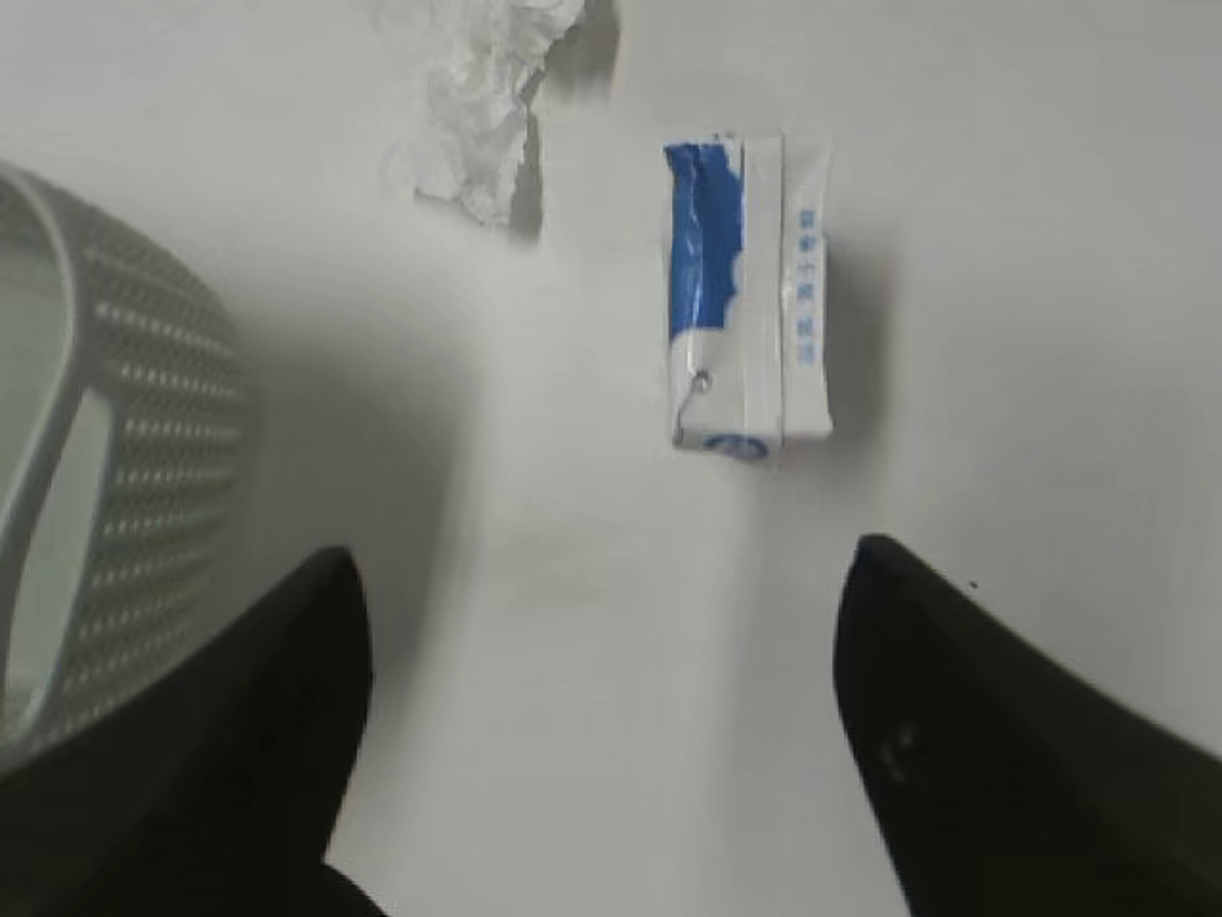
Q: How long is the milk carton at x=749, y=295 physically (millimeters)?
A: 61 mm.
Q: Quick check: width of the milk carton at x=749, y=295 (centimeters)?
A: 2.9 cm.
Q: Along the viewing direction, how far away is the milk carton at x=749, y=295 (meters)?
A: 0.175 m.
